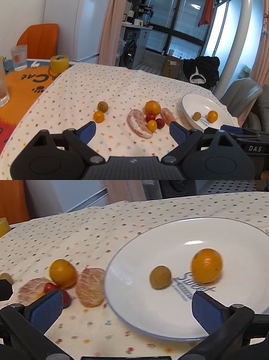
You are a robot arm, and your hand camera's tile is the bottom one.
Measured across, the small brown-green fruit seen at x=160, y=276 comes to 2.7cm.
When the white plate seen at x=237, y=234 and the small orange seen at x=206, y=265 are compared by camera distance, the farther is the white plate.
